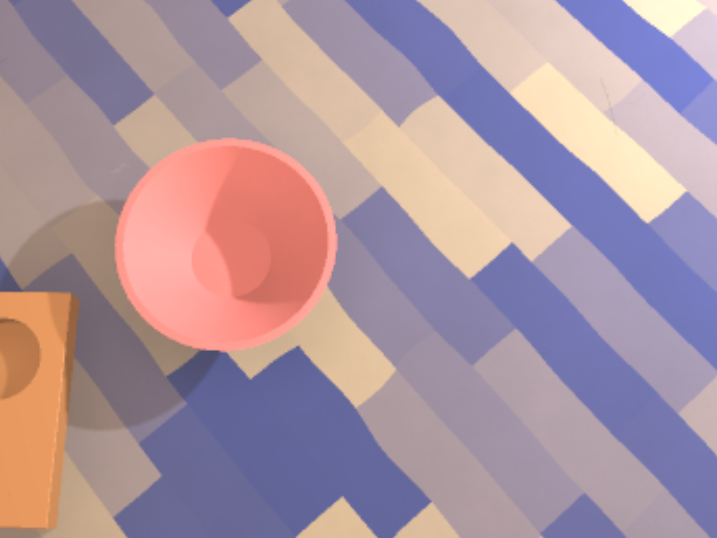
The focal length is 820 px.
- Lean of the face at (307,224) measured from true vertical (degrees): 43 degrees
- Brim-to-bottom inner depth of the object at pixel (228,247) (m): 0.03 m
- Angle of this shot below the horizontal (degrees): 74 degrees
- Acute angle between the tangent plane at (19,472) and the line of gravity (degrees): 90 degrees
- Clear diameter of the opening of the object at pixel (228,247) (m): 0.10 m
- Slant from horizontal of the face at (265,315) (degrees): 47 degrees
